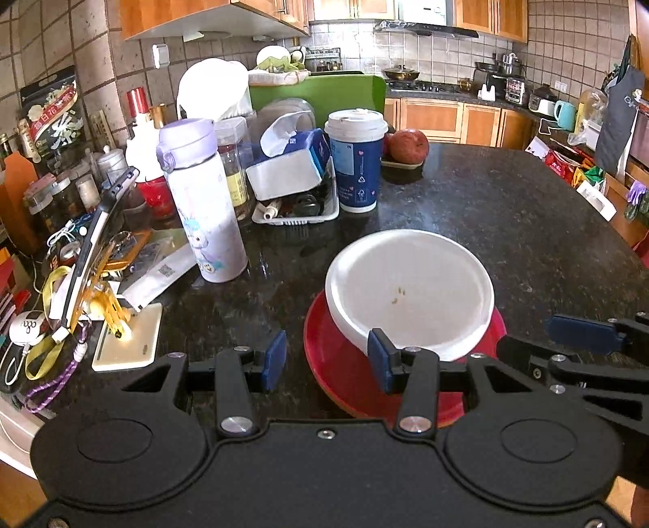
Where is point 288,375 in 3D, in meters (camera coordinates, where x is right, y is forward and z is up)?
(-0.037, 0.267, -0.102)

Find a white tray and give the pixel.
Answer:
(292,211)

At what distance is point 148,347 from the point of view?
0.285 metres

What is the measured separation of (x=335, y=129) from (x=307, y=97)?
35.4 centimetres

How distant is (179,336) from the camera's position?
0.304m

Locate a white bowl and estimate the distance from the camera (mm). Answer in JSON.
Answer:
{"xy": [410, 293], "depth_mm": 278}

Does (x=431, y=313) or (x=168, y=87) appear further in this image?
(x=168, y=87)

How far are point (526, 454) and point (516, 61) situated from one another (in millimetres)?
3543

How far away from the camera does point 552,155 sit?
178.8 cm

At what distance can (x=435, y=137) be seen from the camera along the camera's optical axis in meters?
2.513

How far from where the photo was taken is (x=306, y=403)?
24.4 centimetres

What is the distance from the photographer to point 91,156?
614 millimetres

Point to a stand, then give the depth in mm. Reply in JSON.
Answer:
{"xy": [87, 254], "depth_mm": 183}

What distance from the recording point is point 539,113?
6.141 feet

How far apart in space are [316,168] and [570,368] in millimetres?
384

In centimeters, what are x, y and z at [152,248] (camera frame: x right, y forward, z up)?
(-25.8, 39.4, 2.4)

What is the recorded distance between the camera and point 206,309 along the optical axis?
33.3 cm

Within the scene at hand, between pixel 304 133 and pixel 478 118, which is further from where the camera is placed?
pixel 478 118

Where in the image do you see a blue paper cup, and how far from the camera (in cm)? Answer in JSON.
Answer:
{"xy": [357, 163], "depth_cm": 40.8}

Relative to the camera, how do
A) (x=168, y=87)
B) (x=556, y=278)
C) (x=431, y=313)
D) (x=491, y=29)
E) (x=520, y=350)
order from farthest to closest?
(x=491, y=29)
(x=168, y=87)
(x=556, y=278)
(x=431, y=313)
(x=520, y=350)

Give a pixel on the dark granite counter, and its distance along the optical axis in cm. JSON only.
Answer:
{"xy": [527, 228], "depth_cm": 42.5}

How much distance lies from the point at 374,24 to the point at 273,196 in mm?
2899

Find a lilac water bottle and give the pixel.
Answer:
[203,211]
